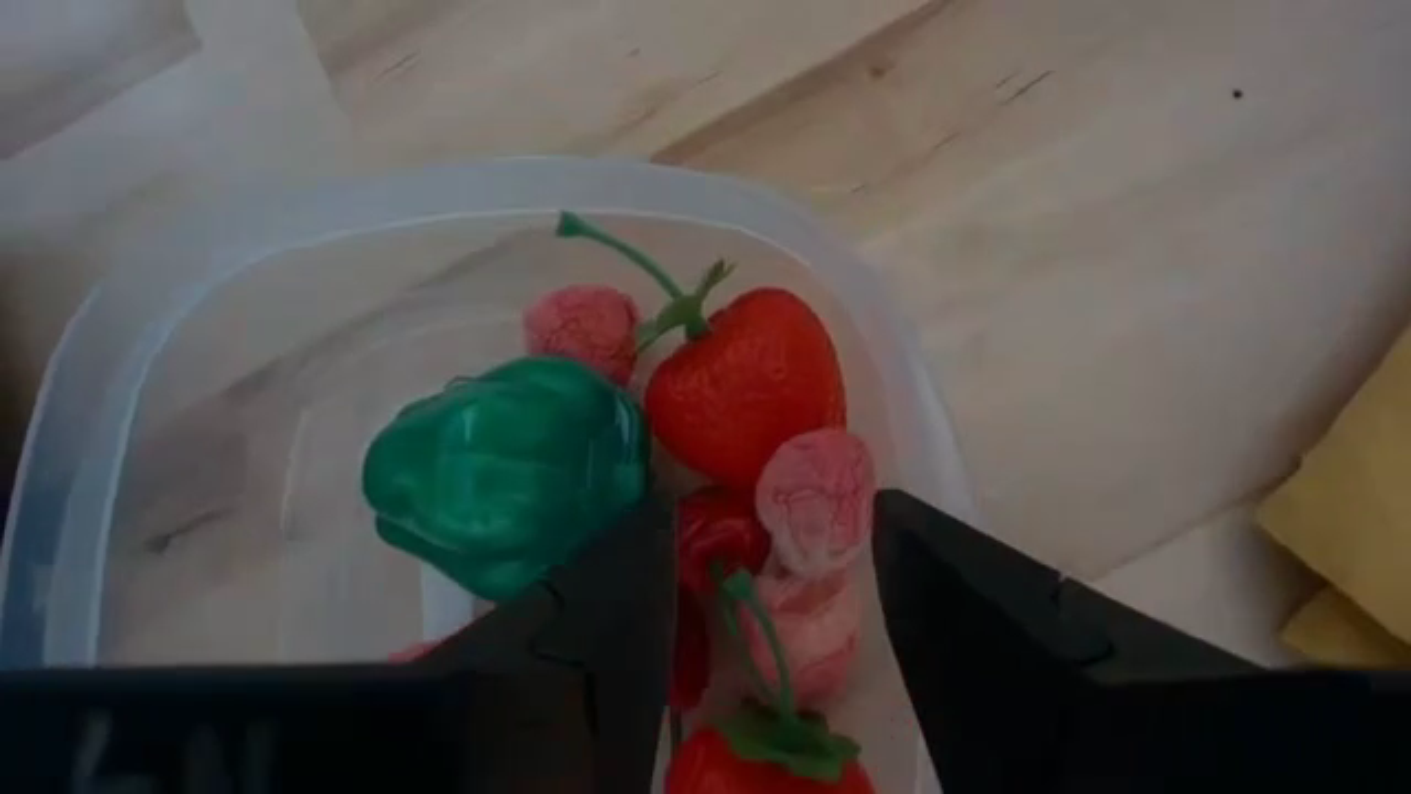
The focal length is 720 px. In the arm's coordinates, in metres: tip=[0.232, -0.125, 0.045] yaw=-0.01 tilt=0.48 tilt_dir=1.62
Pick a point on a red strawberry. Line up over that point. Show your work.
Red strawberry: pixel (741, 384)
Going straight down, the gripper lands at: (772, 525)
Error right in the image ≈ -0.004 m
Error up in the image ≈ 0.024 m
Image right, in the arm's axes = (cos(yaw), sin(yaw)) = (cos(-0.01), sin(-0.01)) = (1.000, -0.010)
Image up, in the arm's axes = (-sin(yaw), cos(yaw)) = (0.010, 1.000)
Move = error right × image right + error up × image up = -0.004 × (1.000, -0.010) + 0.024 × (0.010, 1.000) = (-0.004, 0.024) m
Goal = tip + move = (0.232, -0.125) + (-0.004, 0.024) = (0.228, -0.101) m
Length of the move = √((-0.004)² + 0.024²) = 0.024 m
Lined up before the move (within 0.02 m)? 0.024 ≥ 0.02, so no
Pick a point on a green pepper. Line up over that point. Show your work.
Green pepper: pixel (505, 468)
Going straight down, the gripper lands at: (772, 525)
Error right in the image ≈ -0.044 m
Error up in the image ≈ 0.010 m
Image right, in the arm's axes = (cos(yaw), sin(yaw)) = (cos(-0.01), sin(-0.01)) = (1.000, -0.010)
Image up, in the arm's axes = (-sin(yaw), cos(yaw)) = (0.010, 1.000)
Move = error right × image right + error up × image up = -0.044 × (1.000, -0.010) + 0.010 × (0.010, 1.000) = (-0.044, 0.010) m
Goal = tip + move = (0.232, -0.125) + (-0.044, 0.010) = (0.188, -0.115) m
Length of the move = √((-0.044)² + 0.010²) = 0.045 m
Lined up before the move (within 0.02 m)? 0.045 ≥ 0.02, so no
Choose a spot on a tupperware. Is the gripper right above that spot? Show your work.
Tupperware: pixel (133, 378)
Going straight down, the gripper lands at: (772, 525)
Error right in the image ≈ -0.164 m
Error up in the image ≈ 0.036 m
Image right, in the arm's axes = (cos(yaw), sin(yaw)) = (cos(-0.01), sin(-0.01)) = (1.000, -0.010)
Image up, in the arm's axes = (-sin(yaw), cos(yaw)) = (0.010, 1.000)
Move = error right × image right + error up × image up = -0.164 × (1.000, -0.010) + 0.036 × (0.010, 1.000) = (-0.164, 0.038) m
Goal = tip + move = (0.232, -0.125) + (-0.164, 0.038) = (0.068, -0.087) m
Length of the move = √((-0.164)² + 0.038²) = 0.168 m
Lined up (within 0.02 m)? 0.168 ≥ 0.02, so no
